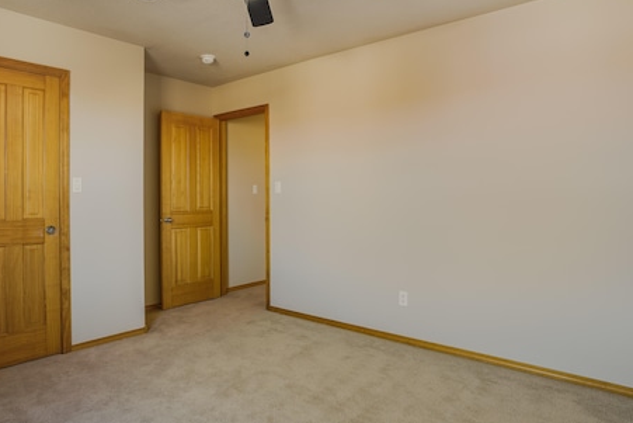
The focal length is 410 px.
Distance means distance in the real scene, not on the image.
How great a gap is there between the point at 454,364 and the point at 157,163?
340 centimetres

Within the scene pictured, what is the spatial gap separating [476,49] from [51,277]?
3642 mm

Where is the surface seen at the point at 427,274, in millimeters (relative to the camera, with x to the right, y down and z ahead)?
(861, 496, 3436)

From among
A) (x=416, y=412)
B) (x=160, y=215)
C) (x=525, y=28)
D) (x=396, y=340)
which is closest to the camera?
(x=416, y=412)

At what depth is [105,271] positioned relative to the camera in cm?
334

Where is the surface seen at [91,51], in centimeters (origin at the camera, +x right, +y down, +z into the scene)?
(-186, -132, 319)

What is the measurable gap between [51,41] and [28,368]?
2.42m

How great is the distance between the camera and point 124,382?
262cm

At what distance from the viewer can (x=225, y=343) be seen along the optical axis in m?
3.36

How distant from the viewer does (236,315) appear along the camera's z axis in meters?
4.16

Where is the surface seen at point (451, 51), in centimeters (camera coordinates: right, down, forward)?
(102, -124, 326)

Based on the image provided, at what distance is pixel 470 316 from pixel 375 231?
0.98 m

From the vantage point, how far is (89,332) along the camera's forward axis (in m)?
3.24

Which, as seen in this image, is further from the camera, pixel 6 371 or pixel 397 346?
pixel 397 346

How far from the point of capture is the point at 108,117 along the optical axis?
3.31 m

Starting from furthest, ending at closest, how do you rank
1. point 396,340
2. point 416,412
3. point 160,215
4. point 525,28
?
1. point 160,215
2. point 396,340
3. point 525,28
4. point 416,412

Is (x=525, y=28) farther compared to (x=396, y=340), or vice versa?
(x=396, y=340)

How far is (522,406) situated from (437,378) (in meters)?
0.51

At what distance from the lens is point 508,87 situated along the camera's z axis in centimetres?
305

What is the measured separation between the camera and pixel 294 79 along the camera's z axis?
416cm

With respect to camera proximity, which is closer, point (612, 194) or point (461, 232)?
point (612, 194)

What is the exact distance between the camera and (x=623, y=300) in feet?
9.07

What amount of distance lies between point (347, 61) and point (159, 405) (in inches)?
123
